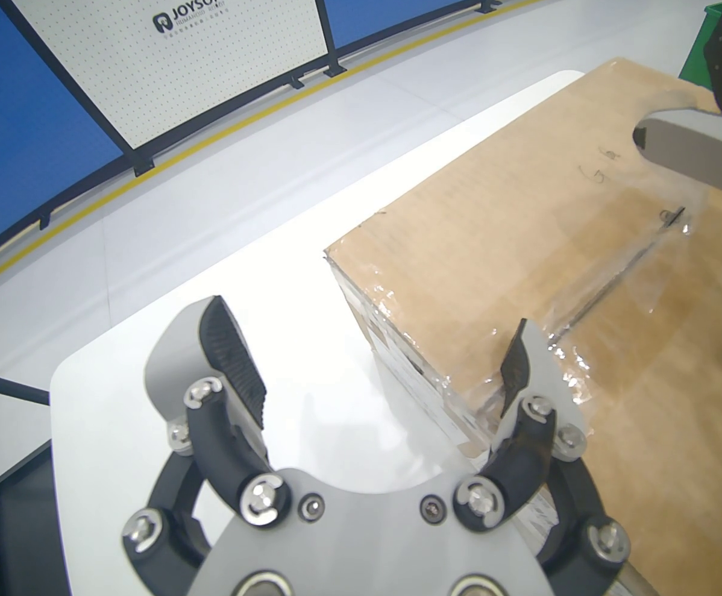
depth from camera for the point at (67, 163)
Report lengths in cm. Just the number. 170.2
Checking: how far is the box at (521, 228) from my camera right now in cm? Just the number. 15.2
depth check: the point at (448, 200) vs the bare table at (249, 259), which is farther bare table at (249, 259)
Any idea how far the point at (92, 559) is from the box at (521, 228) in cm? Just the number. 46.9
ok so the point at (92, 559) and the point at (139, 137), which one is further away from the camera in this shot point at (139, 137)
